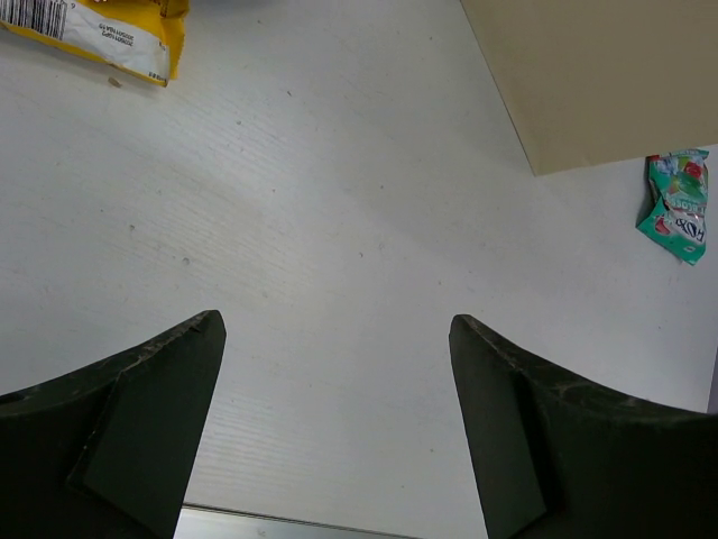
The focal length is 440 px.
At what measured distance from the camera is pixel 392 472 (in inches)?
13.48

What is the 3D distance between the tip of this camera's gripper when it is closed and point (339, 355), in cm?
17.3

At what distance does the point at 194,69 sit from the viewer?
264mm

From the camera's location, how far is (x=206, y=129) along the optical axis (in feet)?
0.879

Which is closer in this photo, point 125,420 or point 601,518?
point 601,518

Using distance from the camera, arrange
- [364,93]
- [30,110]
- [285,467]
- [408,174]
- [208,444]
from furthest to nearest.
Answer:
1. [408,174]
2. [364,93]
3. [285,467]
4. [208,444]
5. [30,110]

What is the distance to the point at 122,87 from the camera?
0.243 meters

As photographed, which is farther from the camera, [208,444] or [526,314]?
[526,314]

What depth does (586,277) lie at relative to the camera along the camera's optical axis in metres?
0.483

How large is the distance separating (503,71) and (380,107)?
0.136 m

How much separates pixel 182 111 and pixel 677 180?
0.595 metres

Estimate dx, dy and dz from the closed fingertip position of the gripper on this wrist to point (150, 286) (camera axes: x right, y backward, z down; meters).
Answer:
(-0.109, -0.102, -0.009)

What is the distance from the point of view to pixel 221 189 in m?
0.273

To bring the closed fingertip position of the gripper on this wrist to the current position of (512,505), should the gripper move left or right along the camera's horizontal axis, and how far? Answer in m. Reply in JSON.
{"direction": "right", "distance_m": 0.039}

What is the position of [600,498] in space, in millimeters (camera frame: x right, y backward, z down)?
(35, -62, 32)

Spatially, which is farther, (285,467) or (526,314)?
(526,314)

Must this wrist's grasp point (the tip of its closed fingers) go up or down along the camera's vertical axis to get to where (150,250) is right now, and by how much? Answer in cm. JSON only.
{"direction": "up", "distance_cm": 3.0}

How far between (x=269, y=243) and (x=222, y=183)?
0.156ft

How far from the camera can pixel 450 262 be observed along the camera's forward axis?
0.375 meters

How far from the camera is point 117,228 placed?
0.794 ft

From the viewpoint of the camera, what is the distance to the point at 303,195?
0.302 m

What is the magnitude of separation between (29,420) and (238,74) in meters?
0.262

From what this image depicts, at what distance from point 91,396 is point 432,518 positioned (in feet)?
1.179

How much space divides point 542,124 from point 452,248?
14.5 centimetres

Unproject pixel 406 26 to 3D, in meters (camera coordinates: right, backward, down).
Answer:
(0.045, -0.349, -0.198)

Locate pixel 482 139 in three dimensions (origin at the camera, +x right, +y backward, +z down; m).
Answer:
(0.120, -0.397, -0.121)

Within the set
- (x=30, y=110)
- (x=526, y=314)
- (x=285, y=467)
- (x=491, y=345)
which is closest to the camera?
(x=491, y=345)
